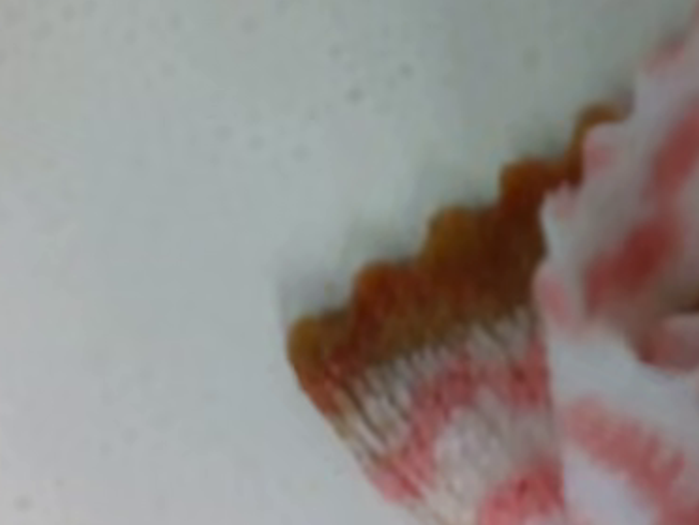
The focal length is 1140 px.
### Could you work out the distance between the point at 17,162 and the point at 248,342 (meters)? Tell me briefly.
Looks like 0.033 m.

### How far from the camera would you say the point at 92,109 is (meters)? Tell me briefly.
Roughly 0.133 m.

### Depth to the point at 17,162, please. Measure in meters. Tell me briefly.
It's 0.134 m away.

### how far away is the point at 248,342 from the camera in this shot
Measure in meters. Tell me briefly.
Depth: 0.132 m.

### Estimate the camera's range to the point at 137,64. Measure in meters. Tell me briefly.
Around 0.133 m.

